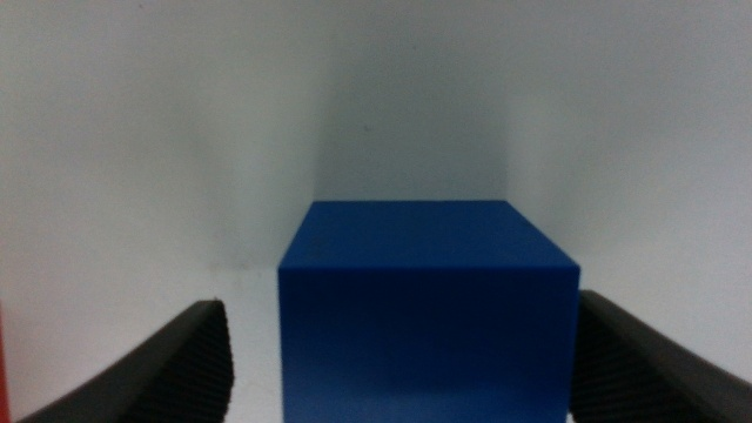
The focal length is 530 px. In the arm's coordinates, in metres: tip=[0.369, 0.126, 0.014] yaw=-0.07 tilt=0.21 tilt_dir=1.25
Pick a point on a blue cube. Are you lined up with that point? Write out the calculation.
Blue cube: at (428, 307)
Going straight down, the gripper lands at: (401, 357)
Gap right in the image: about 0.003 m
Gap up in the image: about 0.017 m
Image right, in the arm's axes = (cos(yaw), sin(yaw)) = (cos(-0.07), sin(-0.07)) = (0.998, -0.070)
Image up, in the arm's axes = (-sin(yaw), cos(yaw)) = (0.070, 0.998)
Move = gap right * image right + gap up * image up = 0.003 * (0.998, -0.070) + 0.017 * (0.070, 0.998) = (0.004, 0.017) m
Goal = tip + move = (0.369, 0.126) + (0.004, 0.017) = (0.373, 0.143) m
Length of the move = sqrt(0.004^2 + 0.017^2) = 0.017 m
Lined up (within 0.02 m)? 0.017 < 0.02, so yes
